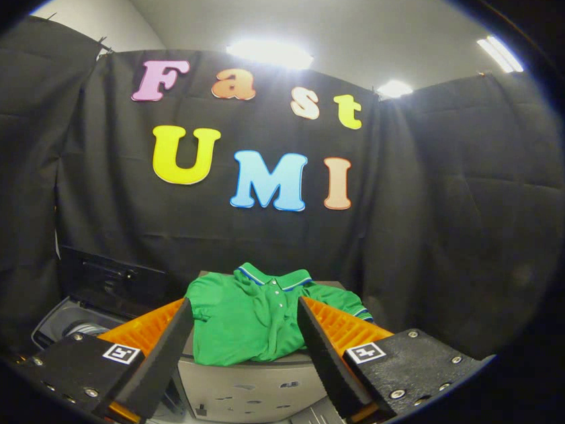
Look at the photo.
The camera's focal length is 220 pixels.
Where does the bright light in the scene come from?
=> It comes from bright lights on the ceiling.
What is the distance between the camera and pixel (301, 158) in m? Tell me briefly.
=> Roughly 1.069 m from the viewpoint.
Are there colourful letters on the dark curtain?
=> Yes, there are colourful letters on the curtain.
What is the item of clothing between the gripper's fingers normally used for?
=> It is normally worn on the upper body.
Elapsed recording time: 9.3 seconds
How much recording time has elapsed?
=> 9.3 seconds
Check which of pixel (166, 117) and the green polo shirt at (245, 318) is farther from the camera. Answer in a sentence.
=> That would be pixel (166, 117).
